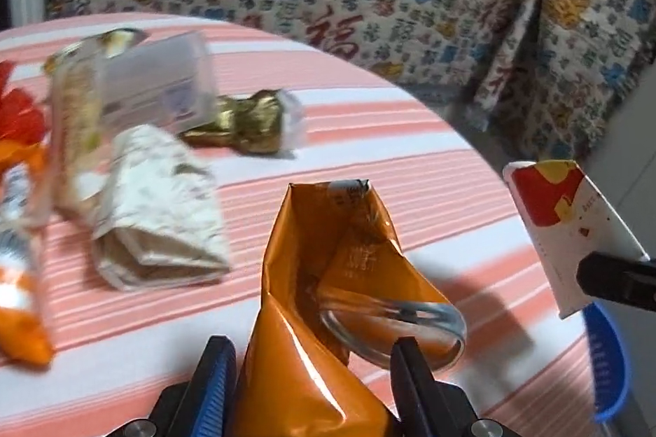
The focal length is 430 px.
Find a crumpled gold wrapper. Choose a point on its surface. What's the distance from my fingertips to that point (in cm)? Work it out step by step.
Where the fingertips would meet: at (310, 349), depth: about 13.1 cm
Crumpled gold wrapper: at (244, 120), depth: about 28.5 cm
Ahead = object depth - fingertip depth = 28.5 - 13.1 = 15.4 cm
Right of the fingertips: about -4.5 cm
Down from the fingertips: about -11.4 cm
Straight-line distance = sqrt(ahead^2 + right^2 + down^2) = sqrt(15.4^2 + (-4.5)^2 + (-11.4)^2) = 19.7 cm
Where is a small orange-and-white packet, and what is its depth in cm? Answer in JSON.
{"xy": [10, 279], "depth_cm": 14.2}
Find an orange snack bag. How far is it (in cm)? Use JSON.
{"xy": [16, 327], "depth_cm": 13.9}
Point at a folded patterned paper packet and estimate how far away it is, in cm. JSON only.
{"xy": [157, 222], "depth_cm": 18.3}
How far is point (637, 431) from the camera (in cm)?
63.2
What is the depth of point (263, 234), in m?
0.246
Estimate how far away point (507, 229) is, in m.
0.309
